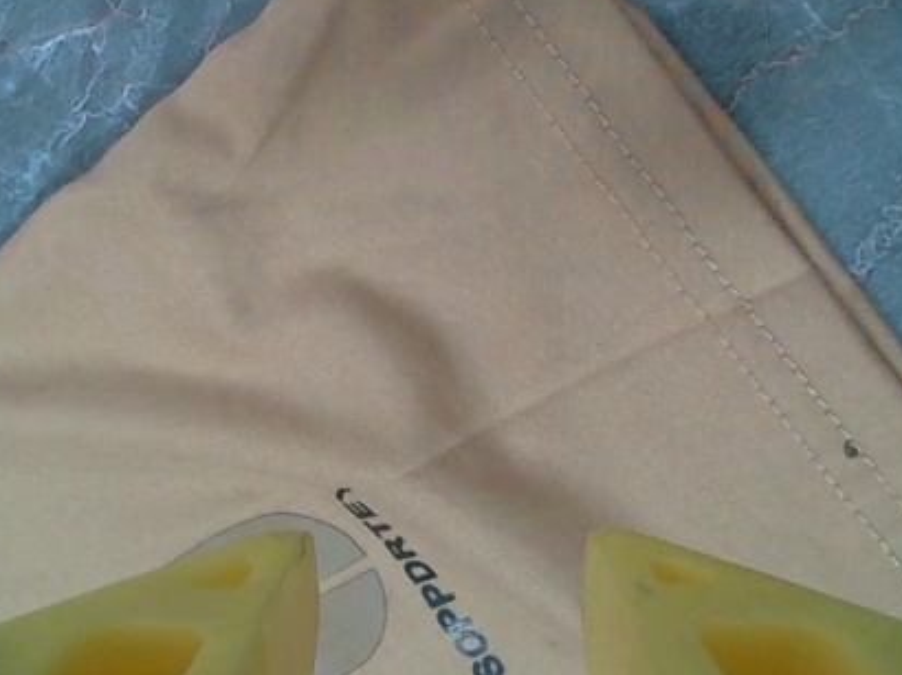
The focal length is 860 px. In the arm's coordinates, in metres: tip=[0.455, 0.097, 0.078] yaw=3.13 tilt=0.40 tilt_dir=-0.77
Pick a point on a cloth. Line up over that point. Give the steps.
Cloth: at (441, 275)
Spot straight below the gripper: (546, 396)
Offset right in the picture ≈ -0.018 m
Offset up in the picture ≈ 0.021 m
Picture right, in the arm's axes = (cos(yaw), sin(yaw)) = (cos(3.13), sin(3.13)) = (-1.000, 0.012)
Picture up, in the arm's axes = (-sin(yaw), cos(yaw)) = (-0.012, -1.000)
Move = offset right * picture right + offset up * picture up = -0.018 * (-1.000, 0.012) + 0.021 * (-0.012, -1.000) = (0.018, -0.021) m
New position = tip + move = (0.455, 0.097) + (0.018, -0.021) = (0.473, 0.076) m
Distance to move = sqrt(0.018^2 + (-0.021)^2) = 0.028 m
Lined up before the move (within 0.02 m)? 0.028 >= 0.02, so no
